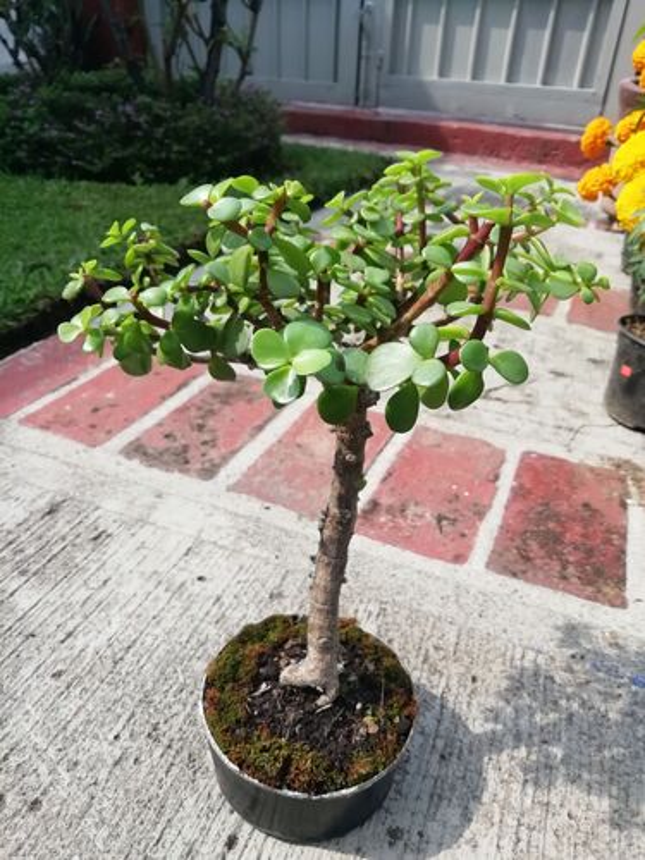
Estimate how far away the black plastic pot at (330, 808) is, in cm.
39.7
